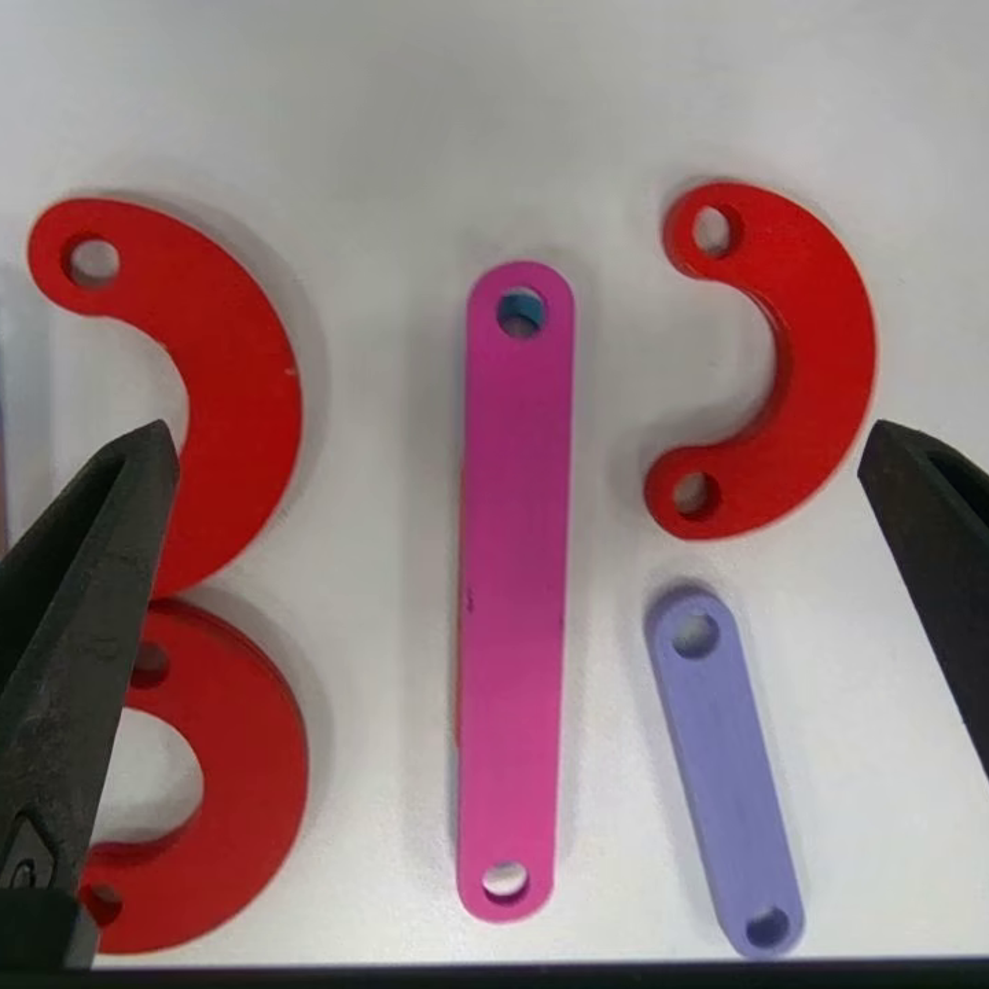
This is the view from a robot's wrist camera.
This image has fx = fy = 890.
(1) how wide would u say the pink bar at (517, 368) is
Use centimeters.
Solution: 2.0 cm
